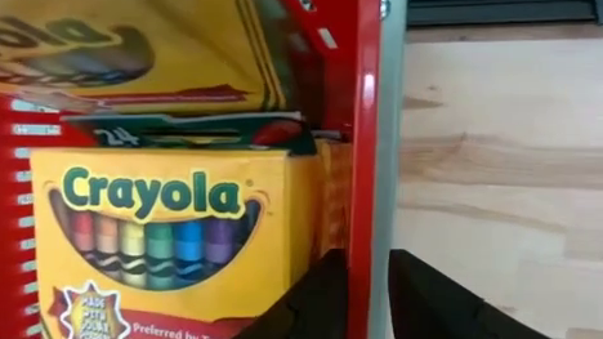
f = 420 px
- Length of the straight line joining the spot at <535, 179> and the spot at <552, 268> (cm)? Format: JSON
- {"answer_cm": 5.8}
- Length of the straight line joining the spot at <412, 117> and the spot at <562, 303> (cm)? Format: JSON
- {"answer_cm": 15.2}
- Length of the straight line joining the spot at <430, 120> and the spot at <481, 322> (cm)? Format: JSON
- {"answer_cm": 22.1}
